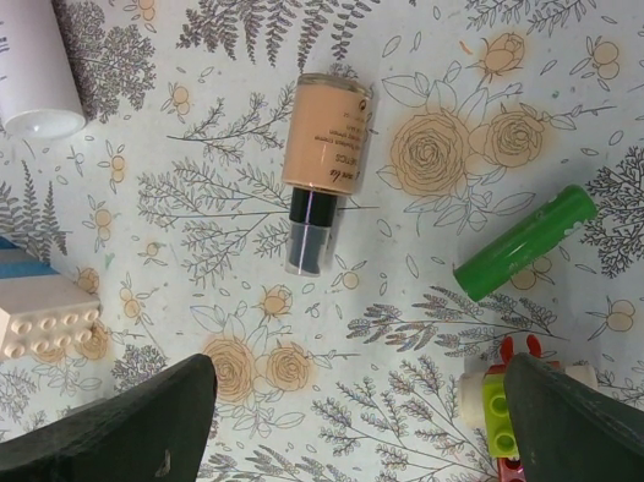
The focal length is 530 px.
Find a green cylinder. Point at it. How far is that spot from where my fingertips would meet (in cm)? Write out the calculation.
Where the fingertips would meet: pixel (359, 364), depth ≈ 14.9 cm
Green cylinder: pixel (542, 229), depth ≈ 23.6 cm
Ahead = object depth - fingertip depth = 23.6 - 14.9 = 8.7 cm
Right of the fingertips ≈ 8.1 cm
Down from the fingertips ≈ -5.0 cm
Total distance = sqrt(ahead^2 + right^2 + down^2) = sqrt(8.7^2 + 8.1^2 + (-5.0)^2) = 12.9 cm
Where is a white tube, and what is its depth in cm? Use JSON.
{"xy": [34, 54], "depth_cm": 29.9}
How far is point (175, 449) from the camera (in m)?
0.12
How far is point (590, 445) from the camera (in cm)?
9.3
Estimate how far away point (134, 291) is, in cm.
33.7
